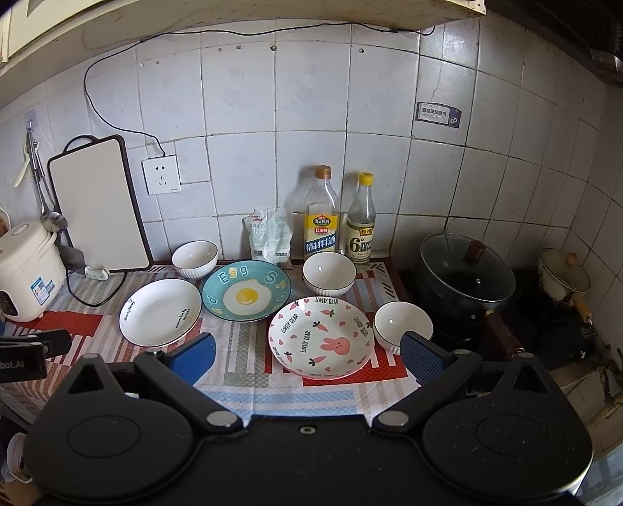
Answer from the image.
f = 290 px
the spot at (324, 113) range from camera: 54 cm.
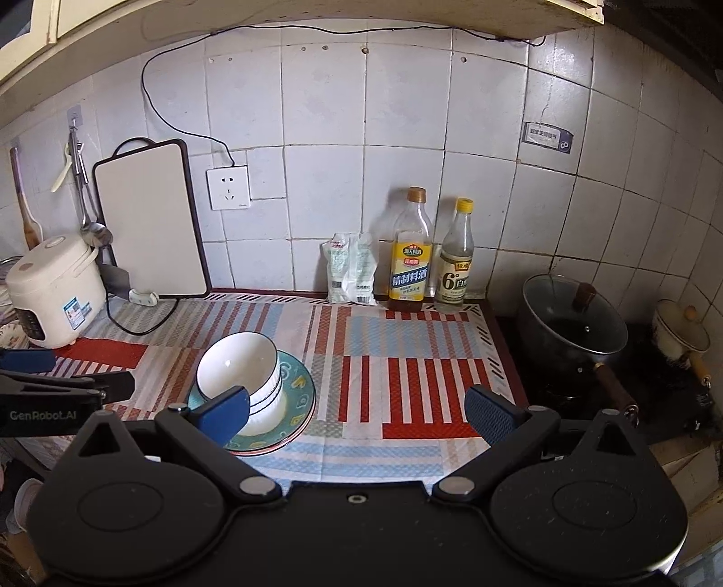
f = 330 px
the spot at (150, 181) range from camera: 58 cm.
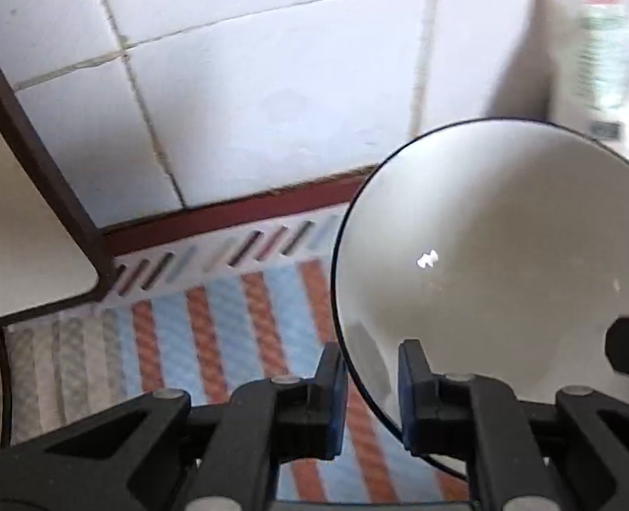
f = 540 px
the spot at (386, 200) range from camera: 16 cm.
